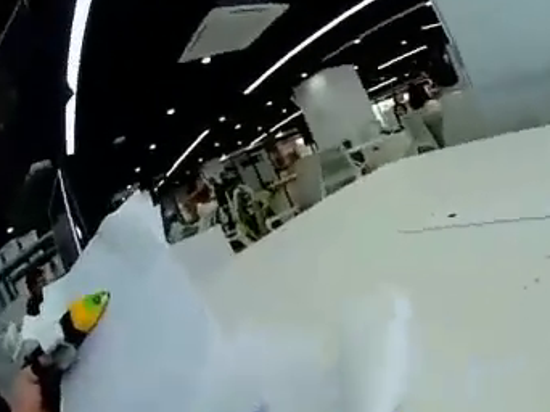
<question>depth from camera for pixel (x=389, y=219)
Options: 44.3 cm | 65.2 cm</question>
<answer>44.3 cm</answer>
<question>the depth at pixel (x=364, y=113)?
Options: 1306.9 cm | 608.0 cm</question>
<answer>608.0 cm</answer>
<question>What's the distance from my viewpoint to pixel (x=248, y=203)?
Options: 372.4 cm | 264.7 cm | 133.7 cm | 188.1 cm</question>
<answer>264.7 cm</answer>
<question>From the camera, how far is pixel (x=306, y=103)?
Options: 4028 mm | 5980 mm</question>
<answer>5980 mm</answer>
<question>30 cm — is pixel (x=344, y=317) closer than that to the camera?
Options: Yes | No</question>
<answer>Yes</answer>
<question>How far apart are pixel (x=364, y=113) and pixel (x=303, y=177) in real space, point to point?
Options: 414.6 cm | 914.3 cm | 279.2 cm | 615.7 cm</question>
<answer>414.6 cm</answer>
